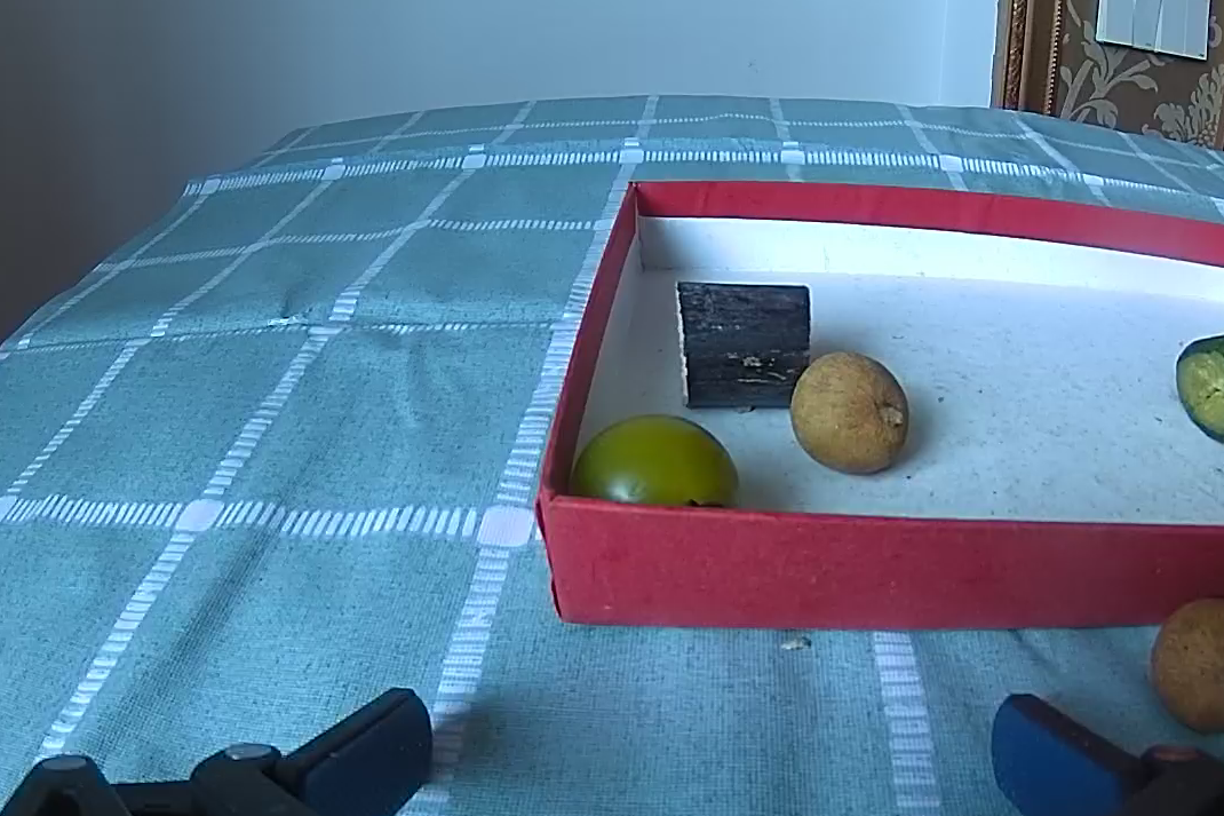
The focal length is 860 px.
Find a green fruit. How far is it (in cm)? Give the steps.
Location: (645, 460)
Edge pixels: (577, 458), (732, 462)
Apparent size = √((732 − 577)² + (462 − 458)²) = 155 px
True size ≈ 3.1 cm
Depth = focal length × true size / apparent size = 860 × 3.1 / 155 = 17.2 cm
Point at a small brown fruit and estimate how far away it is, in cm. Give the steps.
Location: (849, 413)
Edge pixels: (791, 398), (906, 427)
Apparent size = √((906 − 791)² + (427 − 398)²) = 119 px
True size ≈ 2.9 cm
Depth = focal length × true size / apparent size = 860 × 2.9 / 119 = 21.0 cm
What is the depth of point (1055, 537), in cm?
15.3
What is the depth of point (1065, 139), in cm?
53.6
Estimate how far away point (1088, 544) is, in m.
0.154
